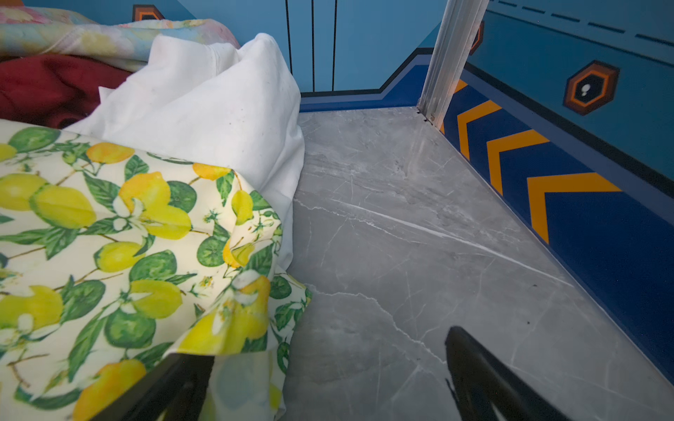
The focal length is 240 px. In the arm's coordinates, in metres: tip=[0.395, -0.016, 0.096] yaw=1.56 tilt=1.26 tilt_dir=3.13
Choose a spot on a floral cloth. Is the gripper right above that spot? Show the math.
Floral cloth: at (141, 239)
Where the gripper would land: (323, 384)
Error right in the image ≈ -0.105 m
Error up in the image ≈ 0.051 m
Image right, in the arm's axes = (cos(yaw), sin(yaw)) = (cos(1.56), sin(1.56)) = (0.011, 1.000)
Image up, in the arm's axes = (-sin(yaw), cos(yaw)) = (-1.000, 0.011)
Move = error right × image right + error up × image up = -0.105 × (0.011, 1.000) + 0.051 × (-1.000, 0.011) = (-0.052, -0.104) m
Goal = tip + move = (0.395, -0.016) + (-0.052, -0.104) = (0.343, -0.120) m
Length of the move = √((-0.052)² + (-0.104)²) = 0.116 m
Lined up (within 0.02 m)? 0.116 ≥ 0.02, so no
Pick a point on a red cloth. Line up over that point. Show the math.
Red cloth: at (50, 85)
Where the gripper would land: (323, 384)
Error right in the image ≈ -0.219 m
Error up in the image ≈ 0.164 m
Image right, in the arm's axes = (cos(yaw), sin(yaw)) = (cos(1.56), sin(1.56)) = (0.011, 1.000)
Image up, in the arm's axes = (-sin(yaw), cos(yaw)) = (-1.000, 0.011)
Move = error right × image right + error up × image up = -0.219 × (0.011, 1.000) + 0.164 × (-1.000, 0.011) = (-0.166, -0.217) m
Goal = tip + move = (0.395, -0.016) + (-0.166, -0.217) = (0.229, -0.233) m
Length of the move = √((-0.166)² + (-0.217)²) = 0.273 m
Lined up before moving (within 0.02 m)? 0.273 ≥ 0.02, so no
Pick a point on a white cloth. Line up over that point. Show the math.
White cloth: at (209, 106)
Where the gripper would land: (323, 384)
Error right in the image ≈ -0.088 m
Error up in the image ≈ 0.141 m
Image right, in the arm's axes = (cos(yaw), sin(yaw)) = (cos(1.56), sin(1.56)) = (0.011, 1.000)
Image up, in the arm's axes = (-sin(yaw), cos(yaw)) = (-1.000, 0.011)
Move = error right × image right + error up × image up = -0.088 × (0.011, 1.000) + 0.141 × (-1.000, 0.011) = (-0.142, -0.086) m
Goal = tip + move = (0.395, -0.016) + (-0.142, -0.086) = (0.253, -0.102) m
Length of the move = √((-0.142)² + (-0.086)²) = 0.166 m
Lined up before moving (within 0.02 m)? 0.166 ≥ 0.02, so no
